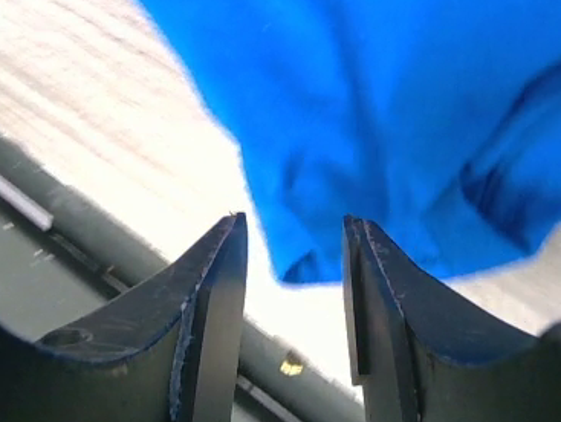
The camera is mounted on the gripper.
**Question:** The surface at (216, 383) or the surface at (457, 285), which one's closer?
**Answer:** The surface at (216, 383) is closest.

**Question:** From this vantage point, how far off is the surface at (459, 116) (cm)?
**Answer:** I'd say 16.5 cm.

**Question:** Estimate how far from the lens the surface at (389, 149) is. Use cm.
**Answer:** It's roughly 17.9 cm from the lens.

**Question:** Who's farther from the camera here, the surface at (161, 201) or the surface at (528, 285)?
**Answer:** The surface at (161, 201) is deeper.

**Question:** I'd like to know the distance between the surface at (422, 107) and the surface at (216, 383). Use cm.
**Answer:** Best guess: 10.1 cm.

